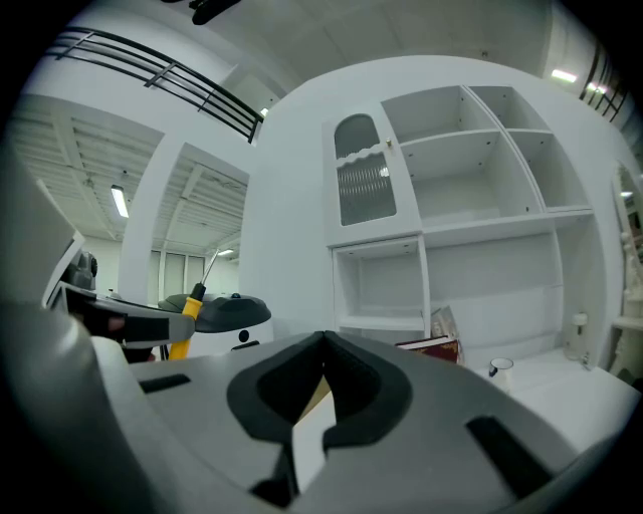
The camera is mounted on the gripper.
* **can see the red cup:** no
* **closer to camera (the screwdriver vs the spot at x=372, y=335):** screwdriver
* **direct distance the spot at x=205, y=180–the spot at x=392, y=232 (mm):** 2677
